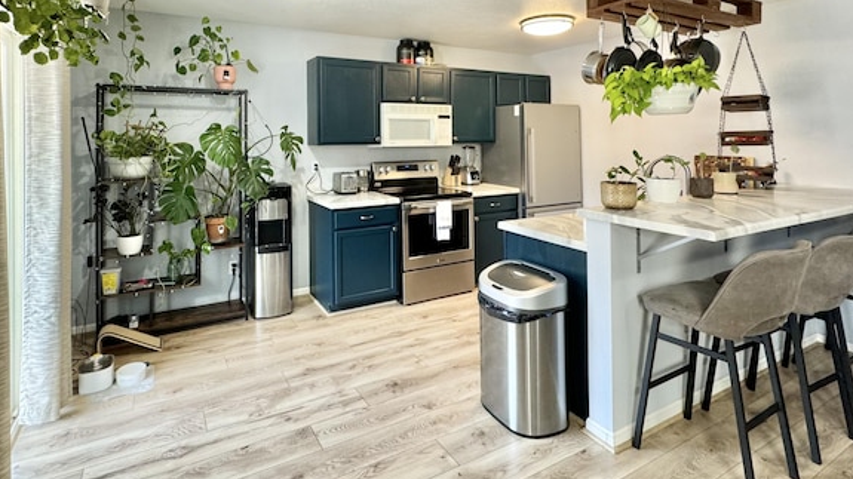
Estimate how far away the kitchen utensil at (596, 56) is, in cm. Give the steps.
Edge pixels: (601, 21), (590, 84)
True size ~ 38.9 cm
Apparent size = sqrt((601 - 590)**2 + (84 - 21)**2) = 64 px
Focal length ~ 490 px
Distance from the camera = focal length * true size / apparent size = 490 * 38.9 / 64 = 297.8 cm
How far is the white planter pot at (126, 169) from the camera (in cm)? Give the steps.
Edge pixels: (107, 168), (152, 166)
True size ~ 30.6 cm
Apparent size = sqrt((152 - 107)**2 + (168 - 166)**2) = 45 px
Distance from the camera = focal length * true size / apparent size = 490 * 30.6 / 45 = 333.2 cm
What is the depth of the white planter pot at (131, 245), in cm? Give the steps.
Edge pixels: (116, 245), (143, 245)
True size ~ 18.8 cm
Apparent size = 143 - 116 = 27 px
Distance from the camera = focal length * true size / apparent size = 490 * 18.8 / 27 = 341.2 cm
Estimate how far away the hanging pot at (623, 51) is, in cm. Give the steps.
Edge pixels: (627, 19), (604, 77)
True size ~ 34.6 cm
Apparent size = sqrt((627 - 604)**2 + (77 - 19)**2) = 62 px
Distance from the camera = focal length * true size / apparent size = 490 * 34.6 / 62 = 273.5 cm
